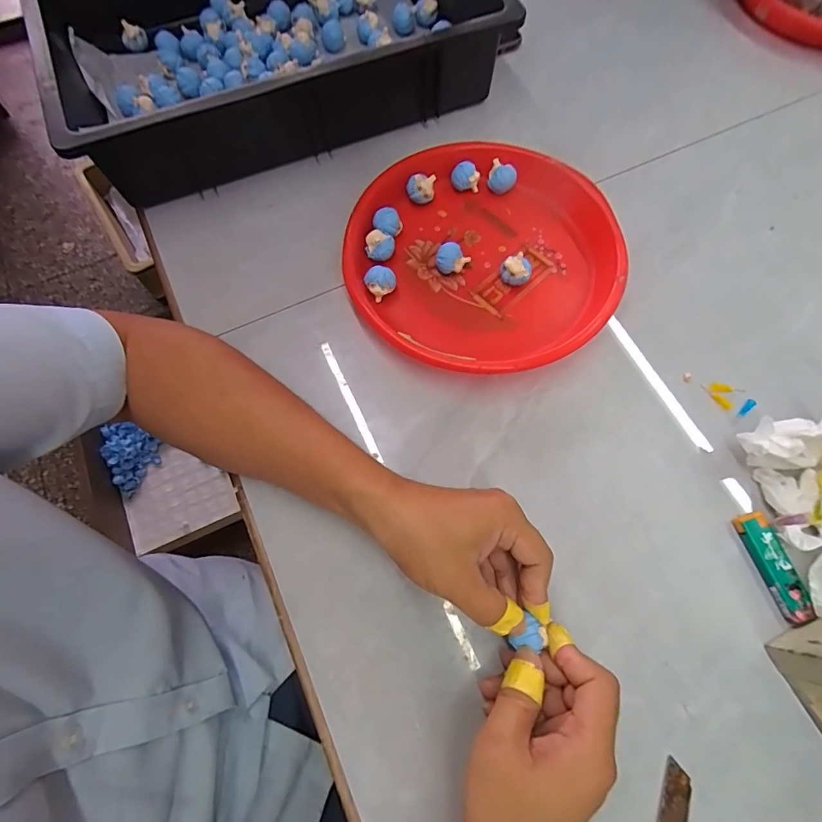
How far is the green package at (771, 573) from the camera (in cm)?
34.5
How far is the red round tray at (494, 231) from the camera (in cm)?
43.2
